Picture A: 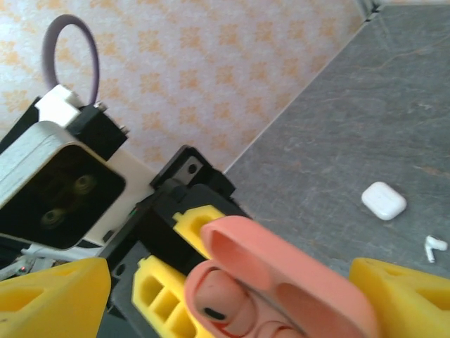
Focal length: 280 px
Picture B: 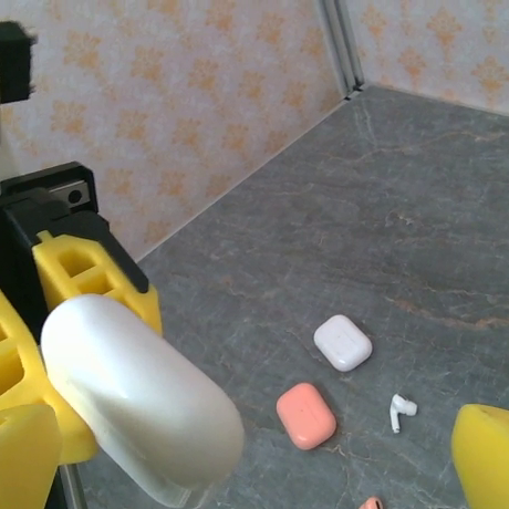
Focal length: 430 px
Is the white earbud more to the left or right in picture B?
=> right
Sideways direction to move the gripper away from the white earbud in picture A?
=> left
